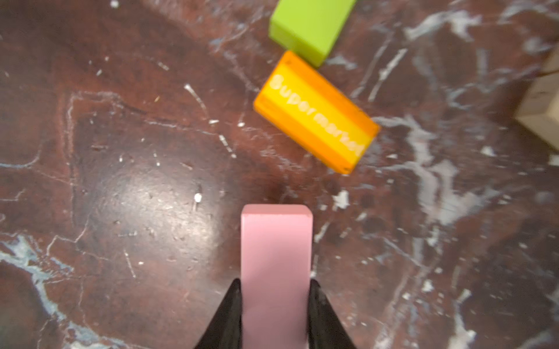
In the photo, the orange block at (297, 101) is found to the right of the gripper.
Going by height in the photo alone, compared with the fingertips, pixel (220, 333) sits lower.
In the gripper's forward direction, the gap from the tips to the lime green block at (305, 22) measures 1.9 inches.
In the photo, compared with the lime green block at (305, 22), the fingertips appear lower.
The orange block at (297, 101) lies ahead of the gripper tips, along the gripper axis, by 1.5 inches.
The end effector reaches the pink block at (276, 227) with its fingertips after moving 0.1 inches to the right, 1.3 inches up and 0.1 inches forward.
